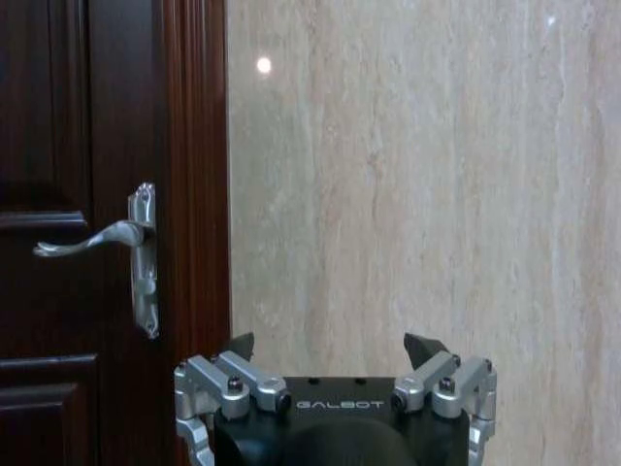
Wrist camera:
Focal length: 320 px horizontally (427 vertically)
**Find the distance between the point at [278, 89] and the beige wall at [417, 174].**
0.169 m

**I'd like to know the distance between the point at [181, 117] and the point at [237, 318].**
0.164 m

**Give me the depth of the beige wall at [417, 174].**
0.358 m

